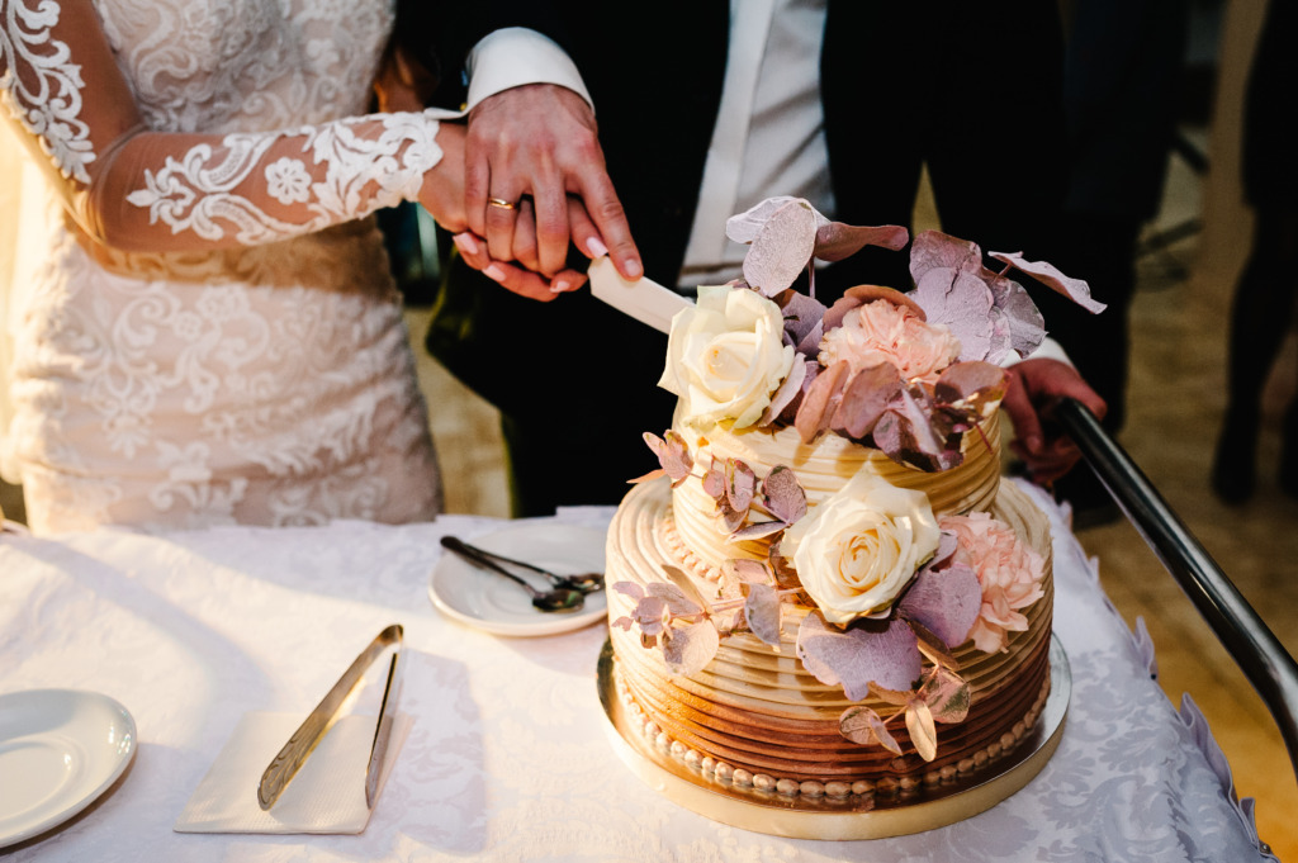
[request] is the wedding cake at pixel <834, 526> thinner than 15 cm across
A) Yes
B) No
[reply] B
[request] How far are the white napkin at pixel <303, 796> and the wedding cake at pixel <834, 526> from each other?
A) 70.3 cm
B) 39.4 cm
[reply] B
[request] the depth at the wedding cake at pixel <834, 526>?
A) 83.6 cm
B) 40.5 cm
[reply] A
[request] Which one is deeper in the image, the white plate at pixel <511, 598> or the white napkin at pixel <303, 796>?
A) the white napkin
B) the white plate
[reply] B
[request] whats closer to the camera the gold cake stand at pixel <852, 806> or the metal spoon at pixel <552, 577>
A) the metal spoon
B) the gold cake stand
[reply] B
